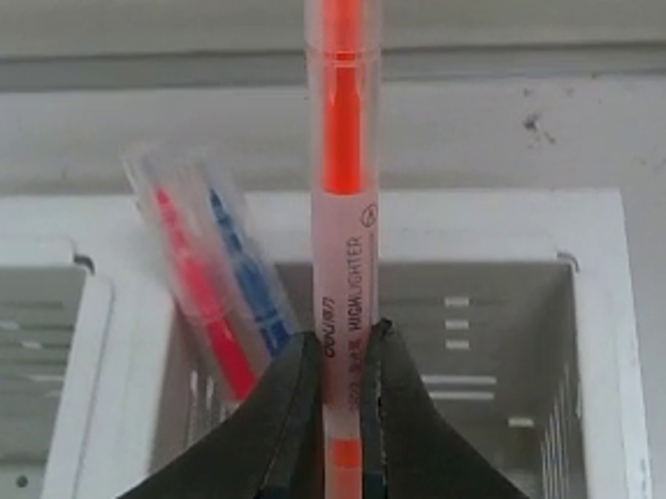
point [562, 279] distance from viewpoint (m)	0.173
distance from camera to point [219, 114] (m)	0.358
point [572, 391] depth value (m)	0.164
nearer of point [446, 175] and point [444, 270]	point [444, 270]
which farther point [472, 163] vs point [358, 379]	point [472, 163]
Euclidean distance point [446, 175] to point [472, 163] (m)	0.011
